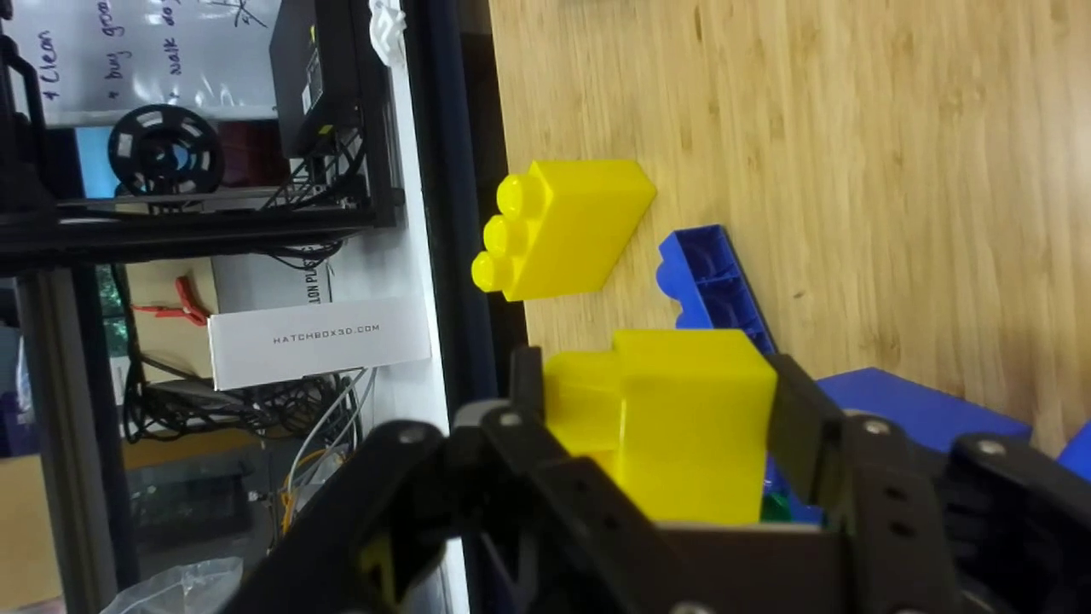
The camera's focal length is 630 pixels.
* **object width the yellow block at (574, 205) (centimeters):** 10
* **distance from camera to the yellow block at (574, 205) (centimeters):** 38
